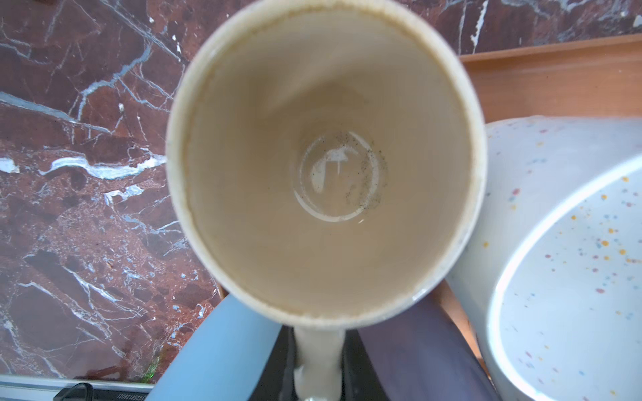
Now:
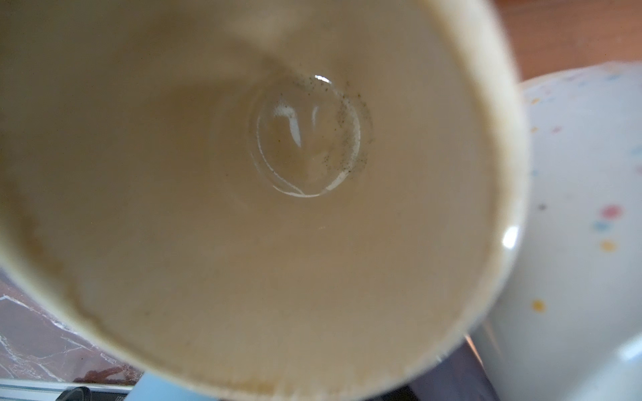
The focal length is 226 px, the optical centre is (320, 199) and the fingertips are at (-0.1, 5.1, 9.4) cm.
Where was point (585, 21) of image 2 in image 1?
[531, 87]
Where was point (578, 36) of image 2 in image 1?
[528, 96]
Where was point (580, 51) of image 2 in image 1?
[529, 106]
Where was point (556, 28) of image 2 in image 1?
[512, 90]
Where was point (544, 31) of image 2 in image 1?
[504, 91]
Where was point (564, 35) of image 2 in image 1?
[519, 95]
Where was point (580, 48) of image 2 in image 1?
[529, 104]
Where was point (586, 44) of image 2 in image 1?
[533, 101]
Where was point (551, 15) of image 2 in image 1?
[508, 82]
